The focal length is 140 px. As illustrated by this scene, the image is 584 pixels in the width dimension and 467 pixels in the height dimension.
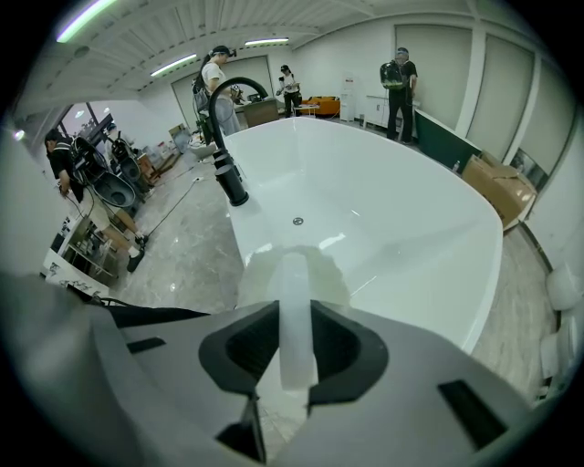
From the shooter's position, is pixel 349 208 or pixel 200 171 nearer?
pixel 349 208

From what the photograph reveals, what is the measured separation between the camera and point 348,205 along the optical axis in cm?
83.0

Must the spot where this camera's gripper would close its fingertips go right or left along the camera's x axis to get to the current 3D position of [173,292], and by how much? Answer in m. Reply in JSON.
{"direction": "left", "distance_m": 0.877}

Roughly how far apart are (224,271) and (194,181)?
174.7 centimetres

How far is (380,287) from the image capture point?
1.678 feet

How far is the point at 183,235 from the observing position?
1079mm

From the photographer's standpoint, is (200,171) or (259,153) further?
(200,171)

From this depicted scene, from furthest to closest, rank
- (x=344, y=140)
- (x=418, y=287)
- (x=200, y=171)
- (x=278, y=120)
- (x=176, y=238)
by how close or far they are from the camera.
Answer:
1. (x=200, y=171)
2. (x=176, y=238)
3. (x=278, y=120)
4. (x=344, y=140)
5. (x=418, y=287)

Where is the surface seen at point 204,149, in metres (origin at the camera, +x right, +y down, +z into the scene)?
(-1.893, -1.786, 2.302)

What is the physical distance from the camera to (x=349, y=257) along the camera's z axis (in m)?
0.634

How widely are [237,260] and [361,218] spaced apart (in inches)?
32.61

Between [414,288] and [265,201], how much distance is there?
3.408ft

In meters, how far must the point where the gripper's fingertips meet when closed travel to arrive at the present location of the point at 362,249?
0.638

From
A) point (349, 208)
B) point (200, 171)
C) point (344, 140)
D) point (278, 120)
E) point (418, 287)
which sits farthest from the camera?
point (200, 171)

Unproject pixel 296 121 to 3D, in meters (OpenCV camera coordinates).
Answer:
(0.004, -0.930, 0.950)

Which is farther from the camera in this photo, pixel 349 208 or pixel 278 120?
pixel 278 120

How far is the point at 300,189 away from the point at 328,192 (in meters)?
0.221

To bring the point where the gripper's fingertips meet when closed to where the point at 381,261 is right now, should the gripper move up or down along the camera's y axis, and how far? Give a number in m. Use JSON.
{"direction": "down", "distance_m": 0.073}

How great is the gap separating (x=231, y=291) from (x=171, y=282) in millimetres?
572

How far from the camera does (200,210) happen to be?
1271 millimetres

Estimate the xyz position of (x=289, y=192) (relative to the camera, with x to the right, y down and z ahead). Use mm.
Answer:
(-45, -322, 1038)

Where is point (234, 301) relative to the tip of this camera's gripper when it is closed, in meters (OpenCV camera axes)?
(-0.350, 0.336, 0.611)

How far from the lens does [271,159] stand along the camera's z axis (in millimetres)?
1068

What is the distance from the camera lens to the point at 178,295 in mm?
750

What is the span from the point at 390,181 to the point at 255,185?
3.197 ft

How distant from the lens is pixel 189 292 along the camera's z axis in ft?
2.502

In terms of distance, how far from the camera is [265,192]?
1.072 meters
